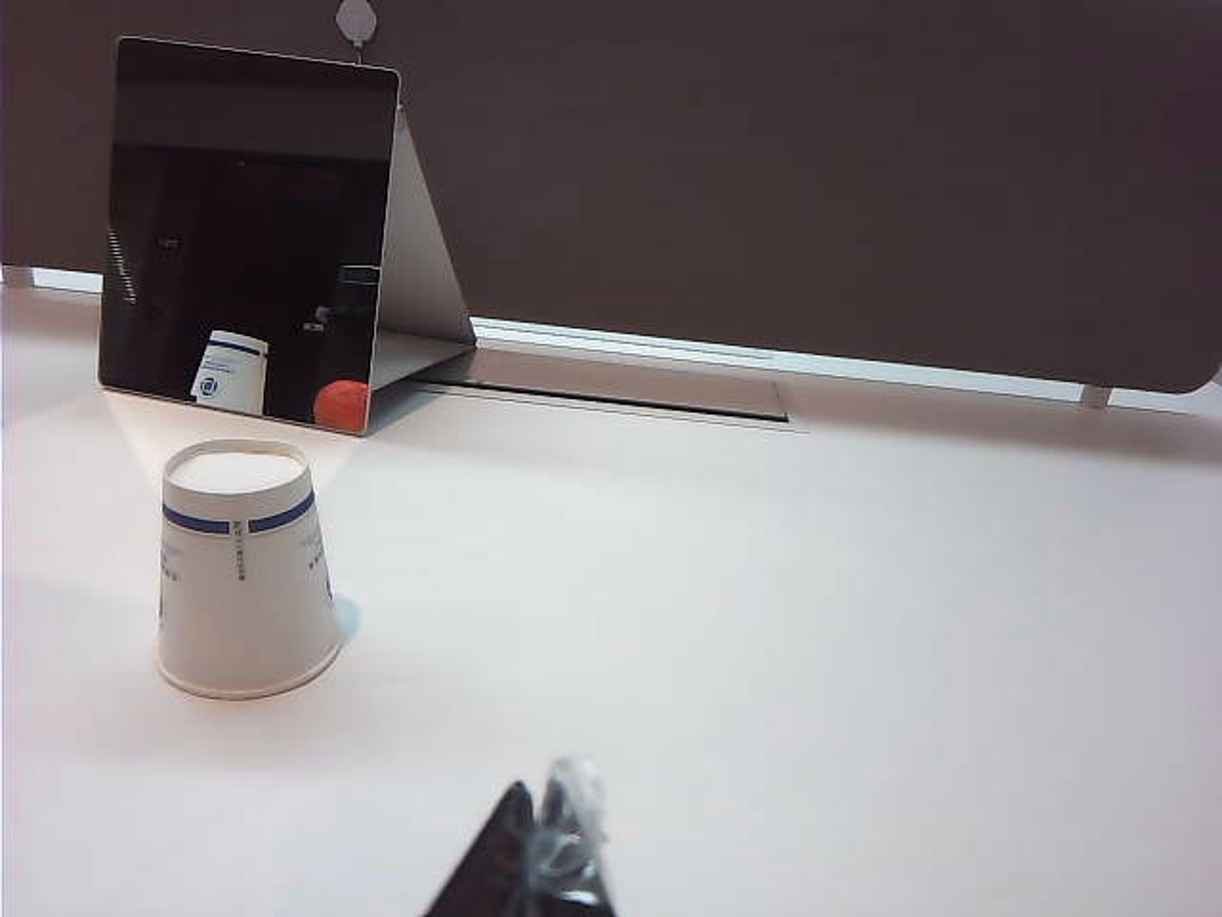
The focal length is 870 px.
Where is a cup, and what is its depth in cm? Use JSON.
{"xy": [249, 629], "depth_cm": 34.0}
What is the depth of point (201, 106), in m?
0.564
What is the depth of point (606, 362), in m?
0.781
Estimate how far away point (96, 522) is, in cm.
45.1
